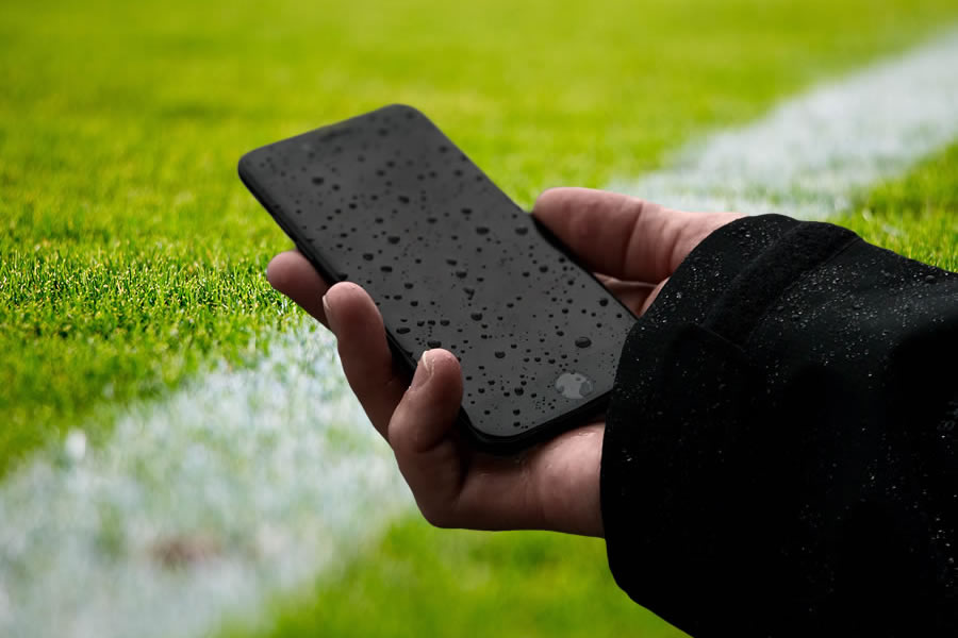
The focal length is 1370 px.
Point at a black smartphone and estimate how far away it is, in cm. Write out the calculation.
Pixel: (450, 270)
Edges: (297, 136), (604, 407)
Apparent size = sqrt((604 - 297)**2 + (407 - 136)**2) = 409 px
Physical size ~ 12.3 cm
Distance = focal length * physical size / apparent size = 1370 * 12.3 / 409 = 41.2 cm
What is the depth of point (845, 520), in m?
0.32
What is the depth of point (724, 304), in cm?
35.4
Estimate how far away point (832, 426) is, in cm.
32.7
